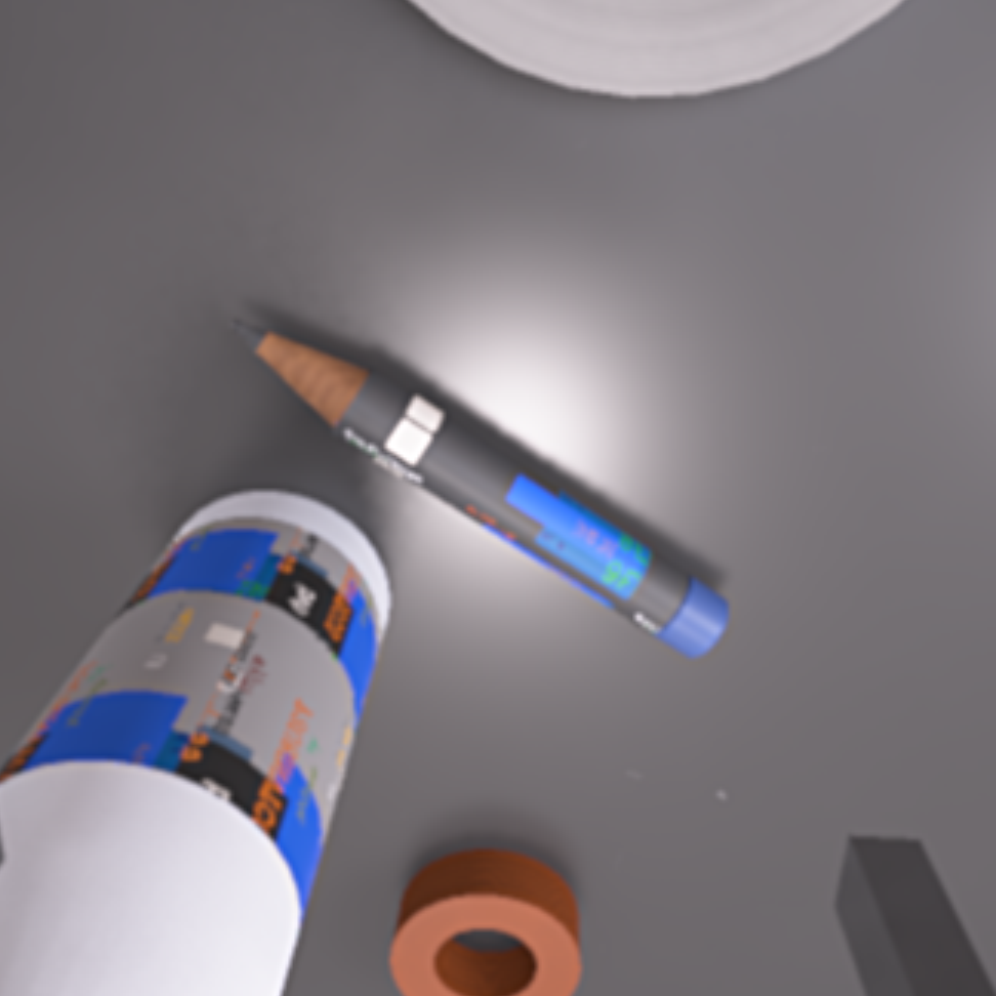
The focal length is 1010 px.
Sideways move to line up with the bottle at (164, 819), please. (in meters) Centering the tool tip on the bottle at (164, 819) calls for a sideways translation of 0.05 m left.
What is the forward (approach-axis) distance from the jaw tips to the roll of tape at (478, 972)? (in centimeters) In the pointing direction, the distance still to close between the jaws and the roll of tape at (478, 972) is 16 cm.
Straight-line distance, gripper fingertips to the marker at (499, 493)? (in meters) The marker at (499, 493) lies roughly 0.14 m from the fingertips.
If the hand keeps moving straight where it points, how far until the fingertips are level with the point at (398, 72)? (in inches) Measured along the approach axis, the fingertips are short of the point at (398, 72) by 6 in.
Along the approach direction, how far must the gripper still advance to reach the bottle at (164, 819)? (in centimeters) The remaining forward travel before the fingers are even with the bottle at (164, 819) is 4 cm.
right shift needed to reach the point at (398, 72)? No.
